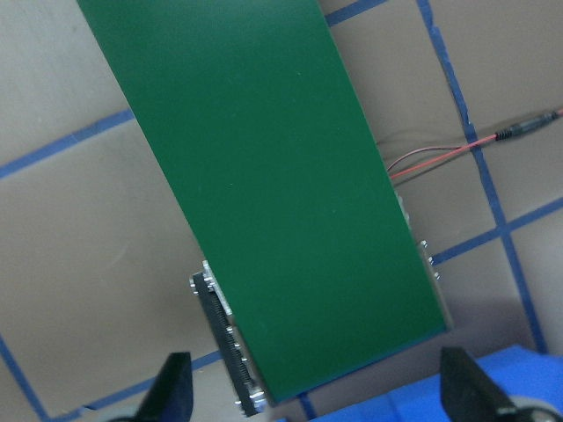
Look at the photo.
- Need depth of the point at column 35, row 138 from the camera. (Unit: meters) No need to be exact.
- 0.35 meters.
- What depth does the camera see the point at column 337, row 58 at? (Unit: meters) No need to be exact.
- 0.28 meters.
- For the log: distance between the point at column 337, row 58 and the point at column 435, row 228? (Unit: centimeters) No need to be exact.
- 19 centimeters.
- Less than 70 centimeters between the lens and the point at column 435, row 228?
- Yes.
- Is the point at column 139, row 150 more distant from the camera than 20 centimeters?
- Yes.
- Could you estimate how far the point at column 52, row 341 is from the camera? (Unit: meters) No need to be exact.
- 0.38 meters.
